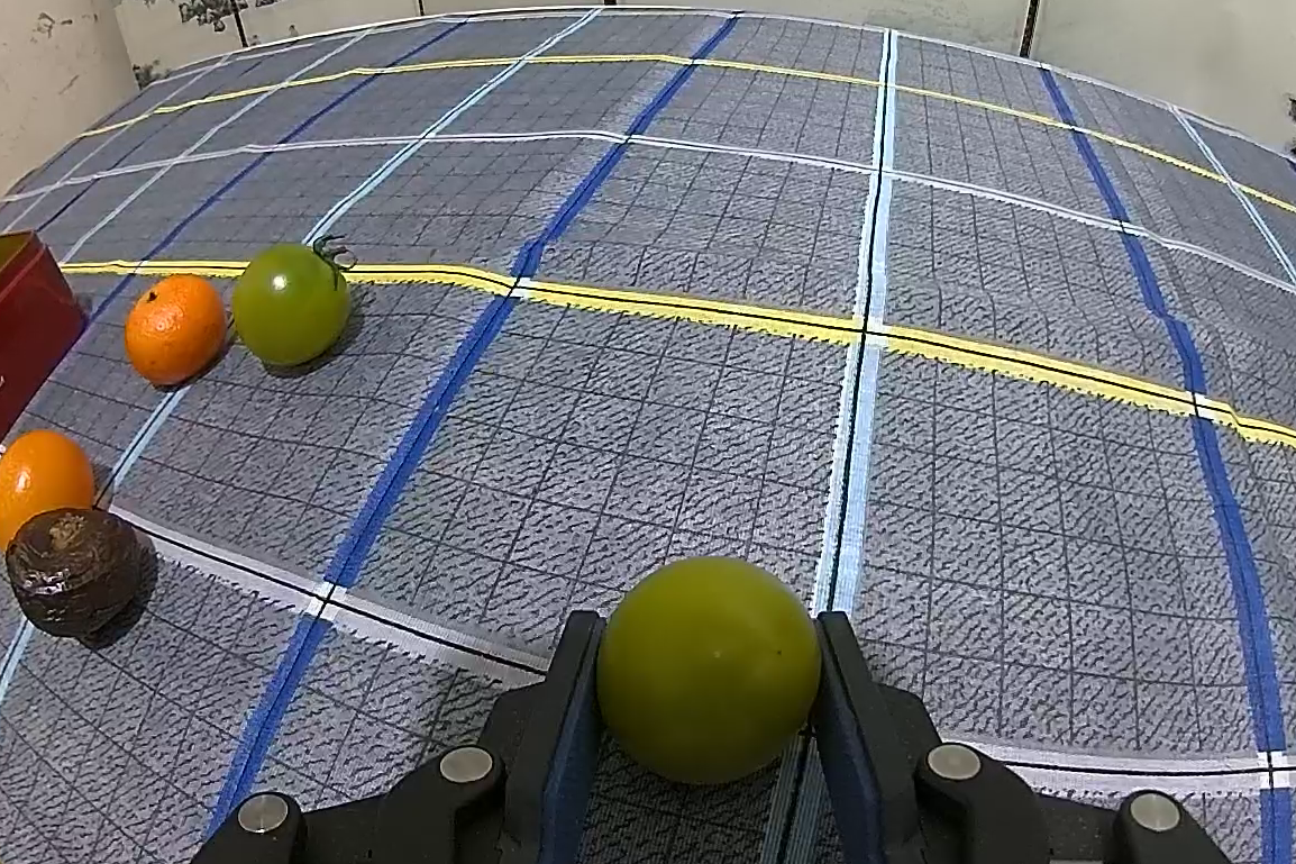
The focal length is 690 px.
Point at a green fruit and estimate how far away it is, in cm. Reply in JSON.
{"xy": [711, 654], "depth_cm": 9.3}
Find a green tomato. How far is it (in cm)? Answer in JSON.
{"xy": [293, 299], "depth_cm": 16.1}
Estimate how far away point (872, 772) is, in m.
0.08
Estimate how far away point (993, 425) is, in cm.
16.3
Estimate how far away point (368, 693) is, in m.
0.12
